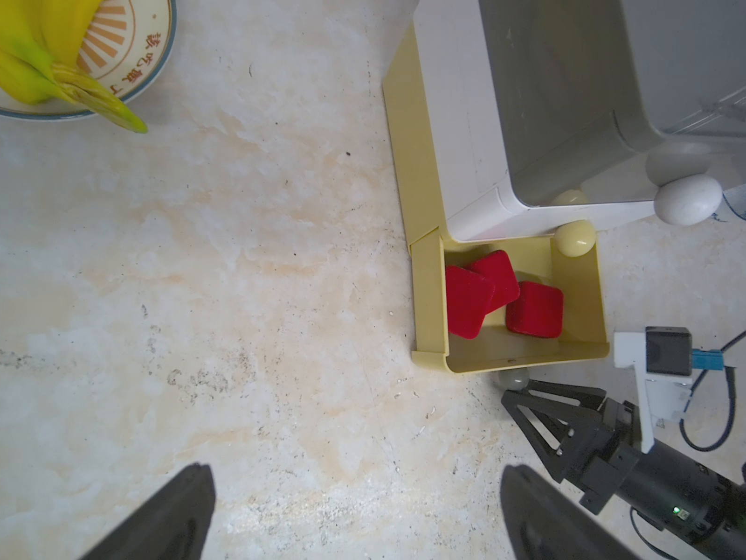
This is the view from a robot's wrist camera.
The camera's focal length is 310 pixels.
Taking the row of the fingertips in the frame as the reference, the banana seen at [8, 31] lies above it.
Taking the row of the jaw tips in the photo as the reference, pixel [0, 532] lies below it.
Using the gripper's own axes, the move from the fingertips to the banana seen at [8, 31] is 21.5 centimetres to the left, 13.9 centimetres up and 18.7 centimetres forward.
